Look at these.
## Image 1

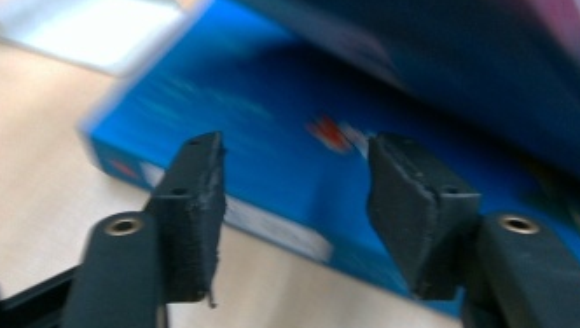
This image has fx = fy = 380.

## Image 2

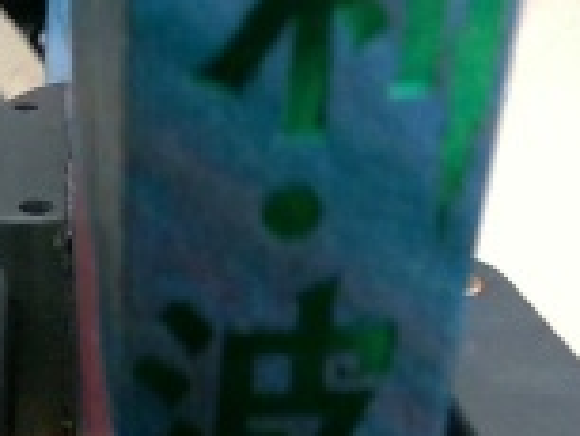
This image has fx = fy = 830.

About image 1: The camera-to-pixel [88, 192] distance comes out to 181 millimetres.
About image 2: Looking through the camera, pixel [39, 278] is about 85 millimetres away.
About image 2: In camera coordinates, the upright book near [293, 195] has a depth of 48 millimetres.
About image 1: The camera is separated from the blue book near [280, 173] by 156 millimetres.
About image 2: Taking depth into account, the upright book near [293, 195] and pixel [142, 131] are 9 millimetres apart.
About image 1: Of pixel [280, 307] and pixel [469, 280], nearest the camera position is pixel [469, 280].
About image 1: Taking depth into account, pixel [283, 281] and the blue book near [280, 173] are 46 millimetres apart.
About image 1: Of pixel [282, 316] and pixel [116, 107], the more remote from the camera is pixel [116, 107].
